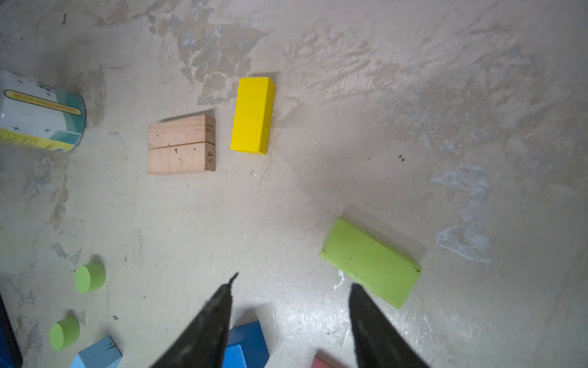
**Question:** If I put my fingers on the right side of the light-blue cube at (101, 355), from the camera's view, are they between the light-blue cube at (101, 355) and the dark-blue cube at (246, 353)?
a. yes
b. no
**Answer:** a

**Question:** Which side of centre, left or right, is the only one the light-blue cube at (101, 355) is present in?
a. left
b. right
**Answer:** a

